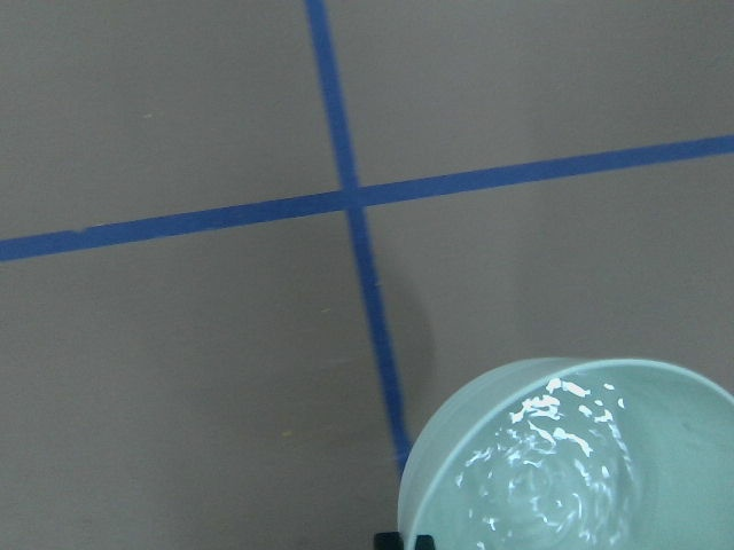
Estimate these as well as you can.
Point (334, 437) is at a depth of 0.282 meters.
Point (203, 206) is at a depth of 0.266 meters.
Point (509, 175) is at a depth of 0.282 meters.
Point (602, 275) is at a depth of 0.292 meters.
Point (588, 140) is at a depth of 0.285 meters.
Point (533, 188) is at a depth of 0.284 meters.
